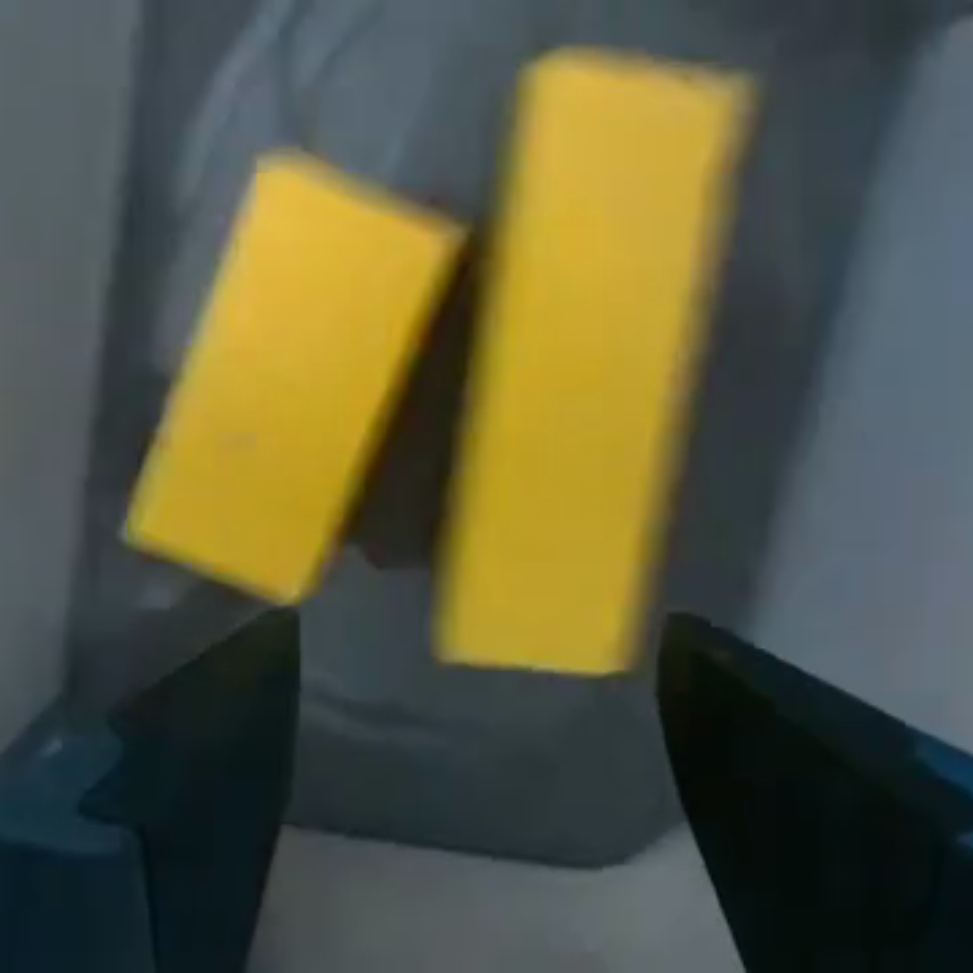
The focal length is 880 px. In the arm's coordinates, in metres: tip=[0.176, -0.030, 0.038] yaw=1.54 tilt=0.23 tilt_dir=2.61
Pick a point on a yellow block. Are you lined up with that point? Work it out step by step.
Yellow block: pixel (341, 255)
Where the gripper would land: (418, 558)
Offset right in the image: about -0.015 m
Offset up in the image: about 0.052 m
Image right, in the arm's axes = (cos(yaw), sin(yaw)) = (cos(1.54), sin(1.54)) = (0.031, 1.000)
Image up, in the arm's axes = (-sin(yaw), cos(yaw)) = (-1.000, 0.031)
Move = offset right * image right + offset up * image up = -0.015 * (0.031, 1.000) + 0.052 * (-1.000, 0.031) = (-0.052, -0.013) m
Goal = tip + move = (0.176, -0.030) + (-0.052, -0.013) = (0.124, -0.043) m
Length of the move = sqrt((-0.052)^2 + (-0.013)^2) = 0.054 m
Lined up (within 0.02 m)? 0.054 >= 0.02, so no
